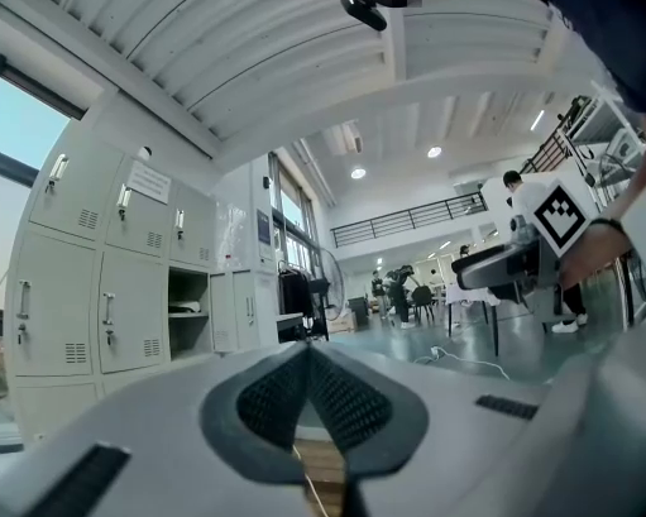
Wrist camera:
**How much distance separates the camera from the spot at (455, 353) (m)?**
1.834 m

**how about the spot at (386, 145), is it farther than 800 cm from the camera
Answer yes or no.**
No

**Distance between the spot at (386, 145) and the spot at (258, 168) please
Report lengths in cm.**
457.9 cm

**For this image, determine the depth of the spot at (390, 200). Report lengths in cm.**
648.0 cm

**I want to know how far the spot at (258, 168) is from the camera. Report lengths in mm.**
2644 mm

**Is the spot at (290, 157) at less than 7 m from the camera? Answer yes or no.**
Yes

